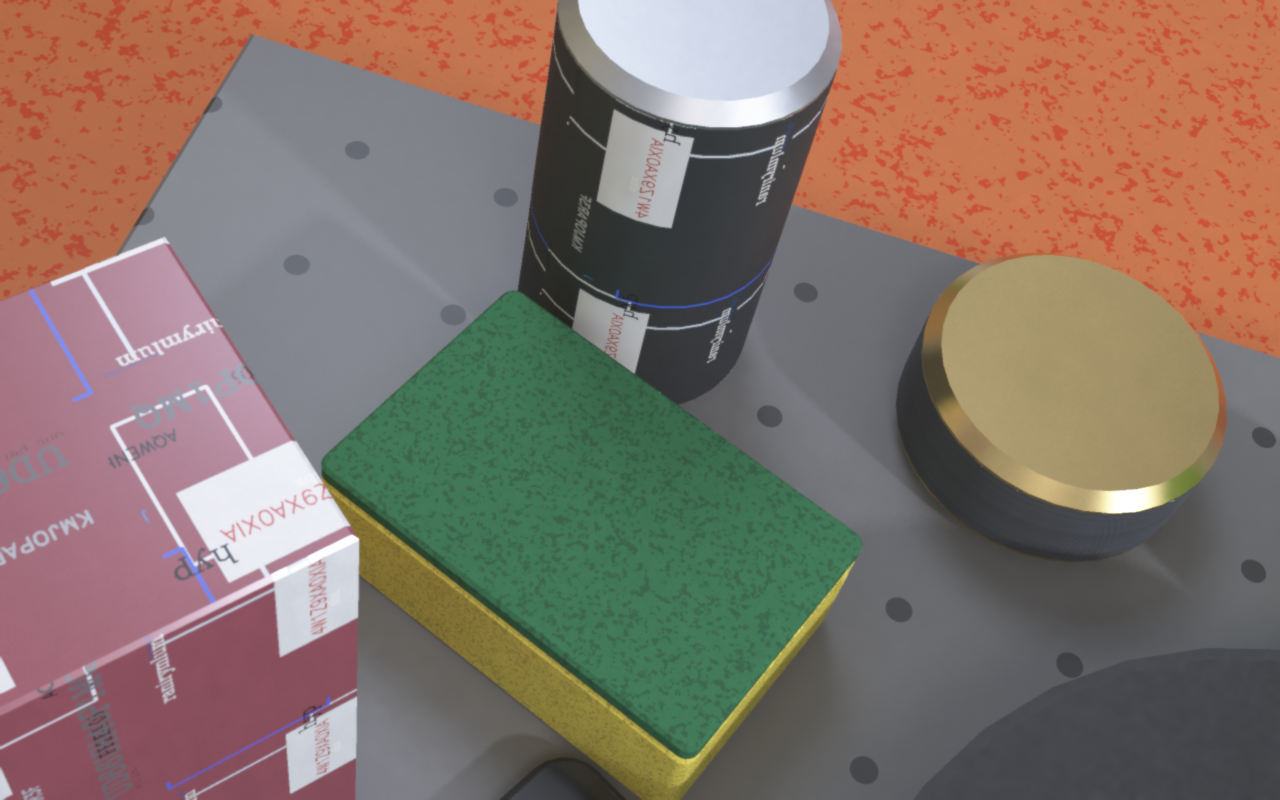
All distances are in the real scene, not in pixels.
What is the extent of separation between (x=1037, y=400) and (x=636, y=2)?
6.02 inches

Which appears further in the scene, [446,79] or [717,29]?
[446,79]

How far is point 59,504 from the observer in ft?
0.822

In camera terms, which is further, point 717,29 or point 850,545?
point 850,545

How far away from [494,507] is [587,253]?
6.7cm

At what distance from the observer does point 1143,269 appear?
1347 mm

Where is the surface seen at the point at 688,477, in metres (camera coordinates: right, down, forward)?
(0.012, 0.019, 0.408)

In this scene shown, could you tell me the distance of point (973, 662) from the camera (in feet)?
1.436

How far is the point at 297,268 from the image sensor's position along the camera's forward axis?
0.476 meters

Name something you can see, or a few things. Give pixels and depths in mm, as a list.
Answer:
- sponge (587, 543): 394 mm

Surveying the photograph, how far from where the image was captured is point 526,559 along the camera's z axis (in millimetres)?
390

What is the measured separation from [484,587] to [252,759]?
3.72 inches

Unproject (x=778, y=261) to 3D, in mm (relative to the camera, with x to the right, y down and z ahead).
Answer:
(41, -41, 503)

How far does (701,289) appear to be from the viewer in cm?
41.8

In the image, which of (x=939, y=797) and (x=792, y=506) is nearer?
(x=939, y=797)

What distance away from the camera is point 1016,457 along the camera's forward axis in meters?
0.433

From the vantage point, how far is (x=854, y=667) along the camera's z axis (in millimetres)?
432

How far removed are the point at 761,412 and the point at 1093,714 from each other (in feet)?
0.420
